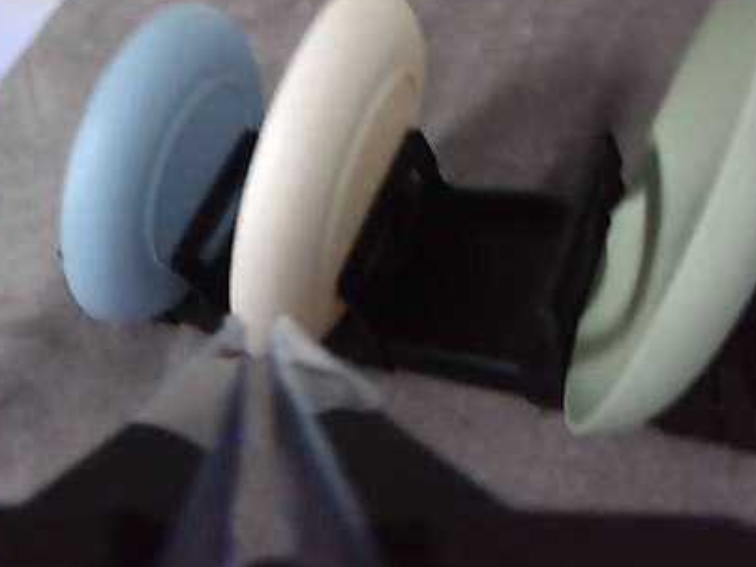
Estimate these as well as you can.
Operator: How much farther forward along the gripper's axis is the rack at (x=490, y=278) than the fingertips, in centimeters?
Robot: 29.3 centimeters
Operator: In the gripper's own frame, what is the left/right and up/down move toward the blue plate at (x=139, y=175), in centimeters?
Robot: 6.2 centimeters to the left / 8.6 centimeters down
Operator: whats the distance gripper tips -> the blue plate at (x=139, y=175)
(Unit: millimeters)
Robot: 321 millimeters
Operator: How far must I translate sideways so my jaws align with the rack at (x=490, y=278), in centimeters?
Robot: 12.6 centimeters to the right
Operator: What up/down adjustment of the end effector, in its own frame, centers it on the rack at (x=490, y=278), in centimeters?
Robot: 14.3 centimeters down
